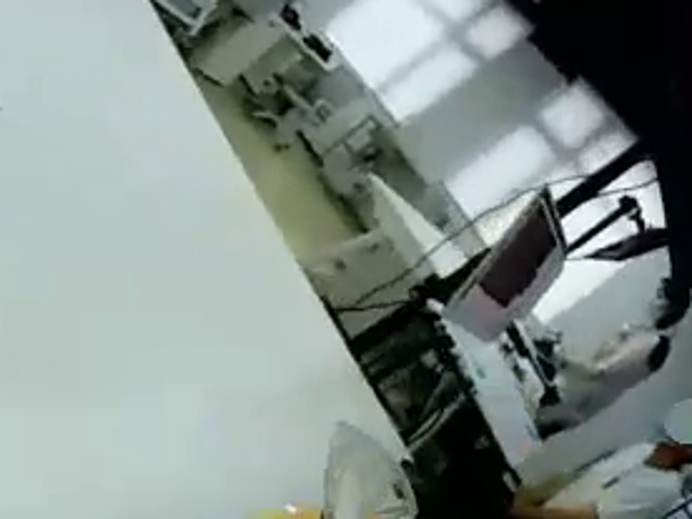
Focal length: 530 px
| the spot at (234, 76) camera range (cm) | 418 |
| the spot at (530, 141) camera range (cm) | 466 |
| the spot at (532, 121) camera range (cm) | 467 |
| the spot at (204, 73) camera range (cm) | 398 |
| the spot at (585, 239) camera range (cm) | 170 |
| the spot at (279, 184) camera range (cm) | 380 |
